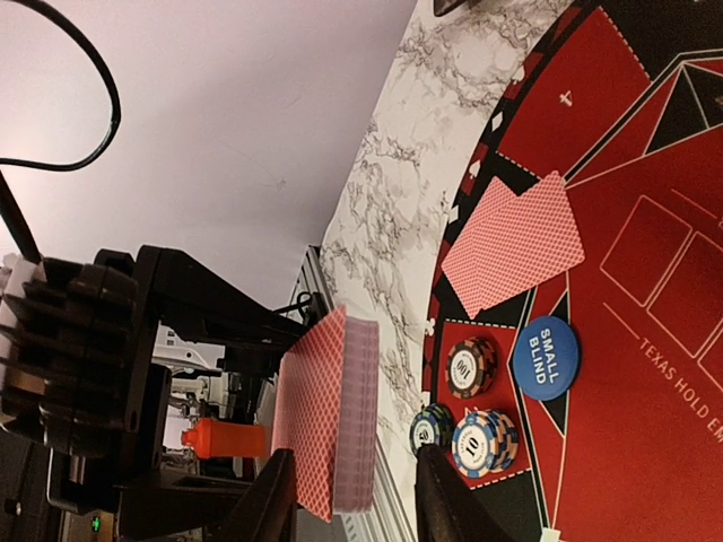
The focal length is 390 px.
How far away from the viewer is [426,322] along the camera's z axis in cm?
32.3

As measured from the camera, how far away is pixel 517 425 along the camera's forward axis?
8.26 inches

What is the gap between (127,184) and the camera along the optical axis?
556 mm

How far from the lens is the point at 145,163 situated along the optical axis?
54.4 cm

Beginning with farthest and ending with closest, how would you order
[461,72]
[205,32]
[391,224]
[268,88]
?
[268,88]
[205,32]
[391,224]
[461,72]

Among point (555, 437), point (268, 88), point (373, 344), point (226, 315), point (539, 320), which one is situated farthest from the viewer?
point (268, 88)

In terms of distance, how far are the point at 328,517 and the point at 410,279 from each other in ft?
0.92

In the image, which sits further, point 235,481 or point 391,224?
point 391,224

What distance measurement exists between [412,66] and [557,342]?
1.227ft

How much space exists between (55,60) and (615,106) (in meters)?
0.67

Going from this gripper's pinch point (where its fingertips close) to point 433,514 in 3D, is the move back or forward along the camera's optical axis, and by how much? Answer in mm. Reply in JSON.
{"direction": "back", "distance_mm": 23}

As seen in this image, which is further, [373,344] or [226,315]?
[226,315]

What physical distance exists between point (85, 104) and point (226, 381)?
1.07m

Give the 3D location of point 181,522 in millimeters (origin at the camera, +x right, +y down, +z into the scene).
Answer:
(-60, 89, 107)

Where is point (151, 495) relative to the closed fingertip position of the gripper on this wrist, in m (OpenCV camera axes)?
(-0.068, 0.024, 0.010)

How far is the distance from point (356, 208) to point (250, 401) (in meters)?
0.68

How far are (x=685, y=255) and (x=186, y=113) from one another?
1.956ft

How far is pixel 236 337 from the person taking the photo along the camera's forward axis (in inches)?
6.69

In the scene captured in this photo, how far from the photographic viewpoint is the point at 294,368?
156 millimetres

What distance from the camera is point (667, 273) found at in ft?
0.46

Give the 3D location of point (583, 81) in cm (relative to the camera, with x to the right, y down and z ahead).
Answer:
(14.6, -11.8, 19.7)

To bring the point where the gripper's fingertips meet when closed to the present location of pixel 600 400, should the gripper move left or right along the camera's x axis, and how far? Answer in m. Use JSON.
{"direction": "right", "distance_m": 0.125}

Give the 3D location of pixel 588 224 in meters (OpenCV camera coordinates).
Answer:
(0.132, -0.025, 0.190)

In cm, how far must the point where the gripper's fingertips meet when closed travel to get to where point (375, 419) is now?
2.1

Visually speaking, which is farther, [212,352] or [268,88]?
[268,88]

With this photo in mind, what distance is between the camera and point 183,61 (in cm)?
46.9

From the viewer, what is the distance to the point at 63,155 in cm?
49.6
